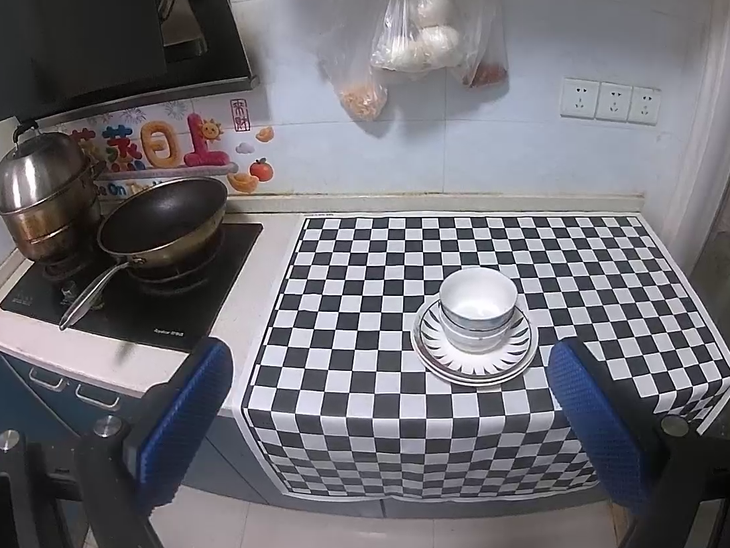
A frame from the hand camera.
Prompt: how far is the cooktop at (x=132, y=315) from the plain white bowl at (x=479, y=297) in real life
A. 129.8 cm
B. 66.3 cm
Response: B. 66.3 cm

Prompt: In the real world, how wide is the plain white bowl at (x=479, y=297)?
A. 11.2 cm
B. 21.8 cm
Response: A. 11.2 cm

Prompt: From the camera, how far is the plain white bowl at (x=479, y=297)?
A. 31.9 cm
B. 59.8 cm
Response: B. 59.8 cm

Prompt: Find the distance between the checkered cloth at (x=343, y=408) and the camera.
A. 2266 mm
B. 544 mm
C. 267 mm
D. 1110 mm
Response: B. 544 mm

